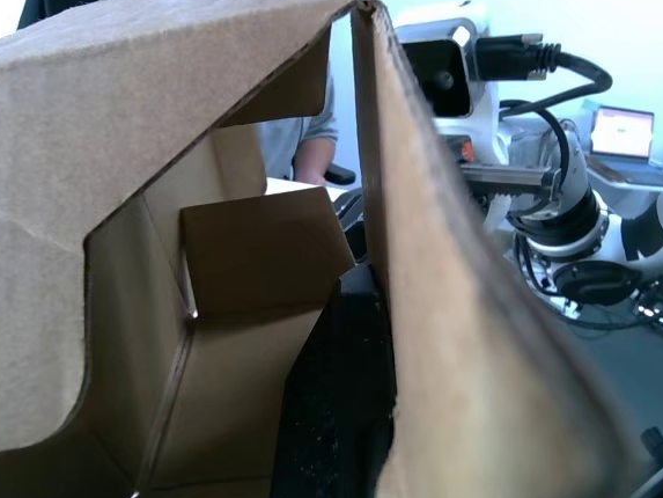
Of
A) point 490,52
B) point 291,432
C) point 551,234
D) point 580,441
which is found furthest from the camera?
point 551,234

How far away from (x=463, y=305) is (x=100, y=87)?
0.155ft

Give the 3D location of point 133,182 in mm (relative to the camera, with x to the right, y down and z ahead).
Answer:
(-23, -8, 52)

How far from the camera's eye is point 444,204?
0.173 feet

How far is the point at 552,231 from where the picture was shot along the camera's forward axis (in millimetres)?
329

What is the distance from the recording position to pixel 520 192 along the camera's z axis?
0.19 metres

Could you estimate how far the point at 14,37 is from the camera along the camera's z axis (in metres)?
0.07

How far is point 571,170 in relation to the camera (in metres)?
0.29

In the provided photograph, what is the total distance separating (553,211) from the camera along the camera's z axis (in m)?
0.31

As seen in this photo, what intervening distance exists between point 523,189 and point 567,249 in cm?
18.0

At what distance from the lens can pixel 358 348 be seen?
0.223 ft

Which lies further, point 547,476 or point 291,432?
point 291,432

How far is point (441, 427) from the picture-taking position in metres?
0.05

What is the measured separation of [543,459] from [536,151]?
0.28 m

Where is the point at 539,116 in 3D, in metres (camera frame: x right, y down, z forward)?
(0.131, -0.083, 0.283)

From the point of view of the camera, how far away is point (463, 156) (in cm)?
20.6

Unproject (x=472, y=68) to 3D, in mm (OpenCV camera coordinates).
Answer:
(56, -71, 179)

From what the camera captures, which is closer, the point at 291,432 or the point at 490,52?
the point at 291,432

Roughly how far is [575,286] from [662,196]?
0.09 meters

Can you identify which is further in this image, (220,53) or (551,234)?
(551,234)

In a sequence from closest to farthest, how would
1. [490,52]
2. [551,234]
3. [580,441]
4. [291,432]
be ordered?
[580,441]
[291,432]
[490,52]
[551,234]
